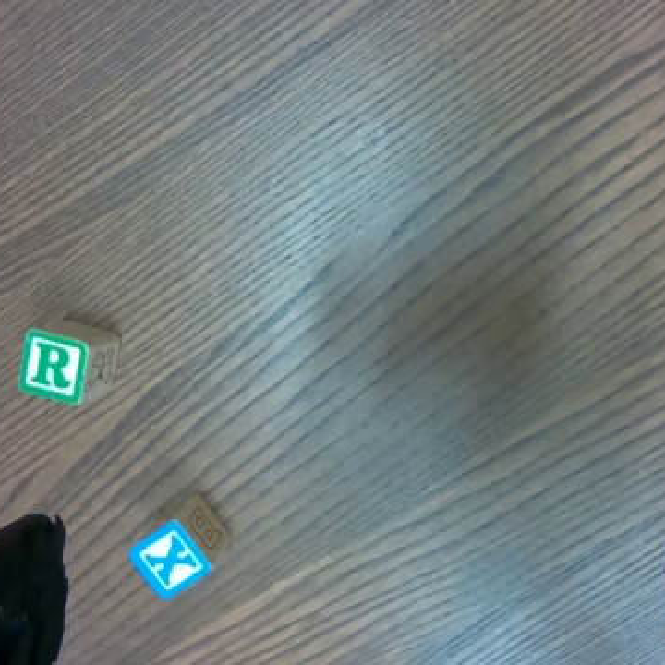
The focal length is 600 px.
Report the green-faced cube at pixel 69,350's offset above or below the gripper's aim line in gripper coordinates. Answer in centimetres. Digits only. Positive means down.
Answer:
5
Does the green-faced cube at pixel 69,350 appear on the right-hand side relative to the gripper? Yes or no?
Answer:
No.
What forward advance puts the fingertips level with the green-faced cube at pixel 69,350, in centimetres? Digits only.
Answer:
17
